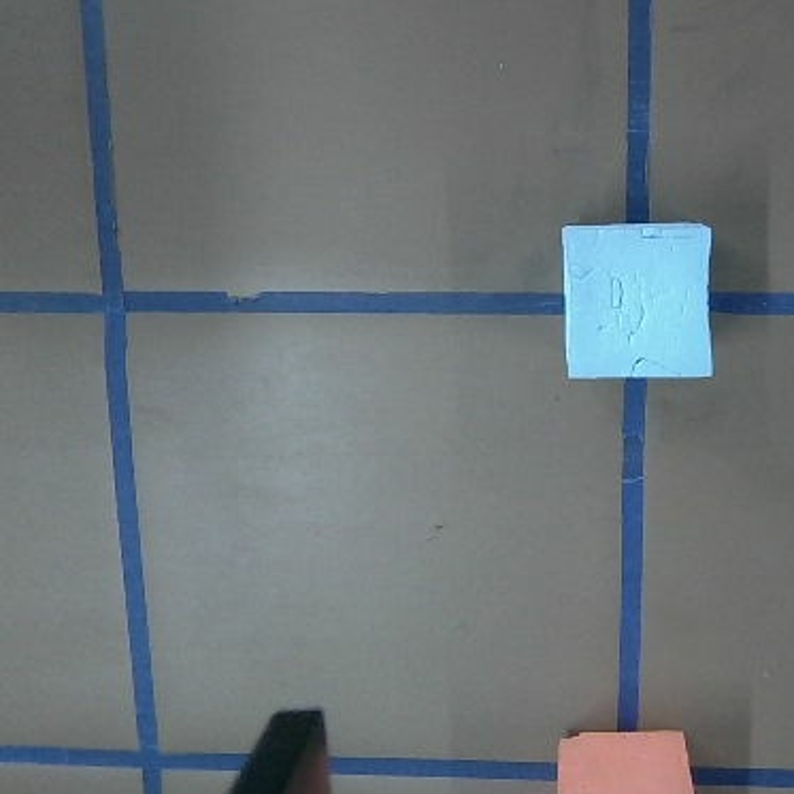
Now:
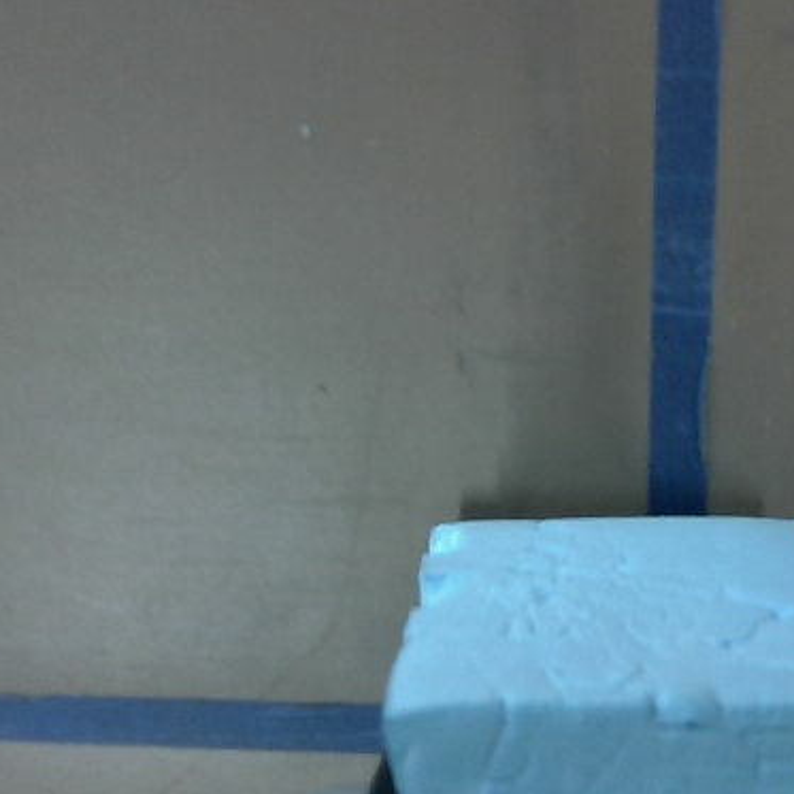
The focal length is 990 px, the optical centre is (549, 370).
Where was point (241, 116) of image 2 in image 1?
[477, 60]
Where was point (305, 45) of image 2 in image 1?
[501, 34]
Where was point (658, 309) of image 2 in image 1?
[629, 130]
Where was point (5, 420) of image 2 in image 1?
[380, 179]
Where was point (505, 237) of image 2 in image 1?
[573, 104]
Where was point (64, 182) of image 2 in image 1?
[409, 85]
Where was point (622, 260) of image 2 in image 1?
[616, 112]
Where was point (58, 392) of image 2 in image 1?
[402, 167]
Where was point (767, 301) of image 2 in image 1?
[670, 127]
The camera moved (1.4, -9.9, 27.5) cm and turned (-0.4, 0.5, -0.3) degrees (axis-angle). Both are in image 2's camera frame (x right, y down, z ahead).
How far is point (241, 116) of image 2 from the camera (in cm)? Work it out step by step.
In image 1: (477, 60)
Lens distortion: small
With the camera's turn undone = (477, 60) rotated by (0.4, -0.5, 0.3) degrees = (470, 52)
Shift in x = 470 − 241 = 229 px
Pixels from centre = 470 − 549 = -79 px
Depth = (focal length × move right − pixels from centre × move ahead) ÷ shift = (990 × 1.4 − (-79) × 27.5) ÷ 229 = (1386 − (-2172.5)) ÷ 229 = 3558.5 ÷ 229 = 15.5 cm
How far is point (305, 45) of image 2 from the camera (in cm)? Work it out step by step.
In image 1: (501, 34)
Lens distortion: small
With the camera's turn undone = (501, 34) rotated by (0.4, -0.5, 0.3) degrees = (494, 26)
Shift in x = 494 − 305 = 189 px
Pixels from centre = 494 − 549 = -55 px
Depth = (focal length × move right − pixels from centre × move ahead) ÷ shift = (990 × 1.4 − (-55) × 27.5) ÷ 189 = (1386 − (-1512.5)) ÷ 189 = 2898.5 ÷ 189 = 15.3 cm
